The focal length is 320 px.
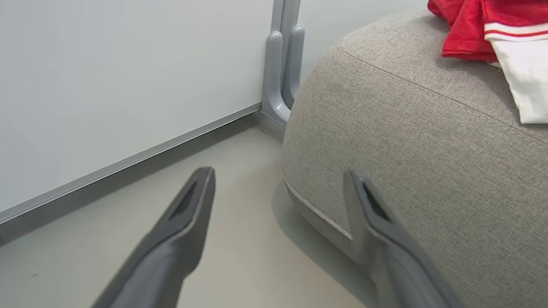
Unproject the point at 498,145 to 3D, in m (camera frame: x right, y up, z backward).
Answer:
(0.201, 0.008, -0.285)

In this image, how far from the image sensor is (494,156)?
11.22 inches

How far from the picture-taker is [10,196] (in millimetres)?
436

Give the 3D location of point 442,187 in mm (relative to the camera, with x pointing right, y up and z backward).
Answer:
(166, -33, -313)

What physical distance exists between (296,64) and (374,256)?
0.705 meters

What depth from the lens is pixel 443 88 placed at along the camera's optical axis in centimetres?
31.9

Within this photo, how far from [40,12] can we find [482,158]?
19.32 inches

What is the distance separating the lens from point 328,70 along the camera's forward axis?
39.3cm

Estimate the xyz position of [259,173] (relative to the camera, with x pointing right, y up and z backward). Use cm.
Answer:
(-2.8, -4.0, -67.3)

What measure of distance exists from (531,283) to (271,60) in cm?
56.0

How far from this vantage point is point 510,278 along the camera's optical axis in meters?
0.294

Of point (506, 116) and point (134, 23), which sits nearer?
point (506, 116)

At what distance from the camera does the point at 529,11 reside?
0.283m

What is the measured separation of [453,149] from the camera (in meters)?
0.303

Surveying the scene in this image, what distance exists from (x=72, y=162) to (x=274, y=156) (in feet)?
1.283

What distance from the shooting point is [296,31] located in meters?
0.694

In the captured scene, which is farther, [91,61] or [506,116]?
[91,61]

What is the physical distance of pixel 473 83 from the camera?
0.314 m

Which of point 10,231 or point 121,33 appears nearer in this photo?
point 121,33

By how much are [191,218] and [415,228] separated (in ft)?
1.070

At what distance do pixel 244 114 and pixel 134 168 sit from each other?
262 millimetres

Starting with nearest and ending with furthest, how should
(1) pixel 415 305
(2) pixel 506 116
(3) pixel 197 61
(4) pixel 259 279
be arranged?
(1) pixel 415 305 → (2) pixel 506 116 → (4) pixel 259 279 → (3) pixel 197 61

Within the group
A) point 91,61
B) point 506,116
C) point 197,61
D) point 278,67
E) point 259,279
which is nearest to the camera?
point 506,116
